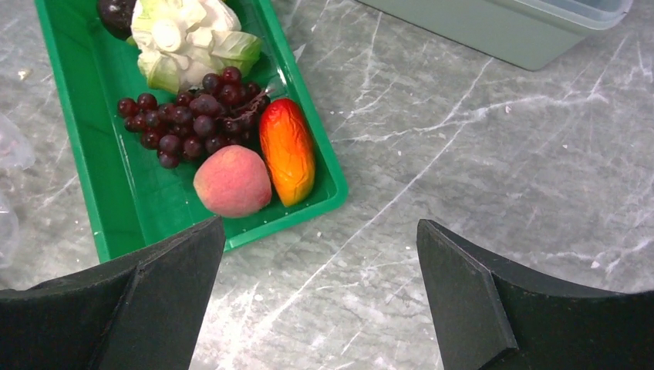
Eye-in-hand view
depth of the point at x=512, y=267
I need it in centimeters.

8.8 cm

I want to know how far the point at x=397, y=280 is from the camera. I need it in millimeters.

363 mm

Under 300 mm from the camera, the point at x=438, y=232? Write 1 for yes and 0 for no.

1

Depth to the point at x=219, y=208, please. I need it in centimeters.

32.6 cm

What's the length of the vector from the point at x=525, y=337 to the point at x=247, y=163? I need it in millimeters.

292 mm

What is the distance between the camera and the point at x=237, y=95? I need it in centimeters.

34.4 cm

